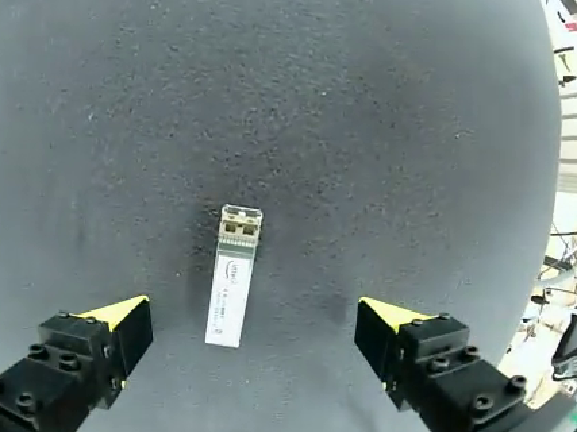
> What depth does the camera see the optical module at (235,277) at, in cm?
Estimated at 9.9 cm.
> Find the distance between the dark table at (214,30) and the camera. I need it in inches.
It's about 3.9 in away.
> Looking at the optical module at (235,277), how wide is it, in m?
Around 0.013 m, I'd say.
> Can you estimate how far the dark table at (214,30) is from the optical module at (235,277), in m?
Best guess: 0.096 m.
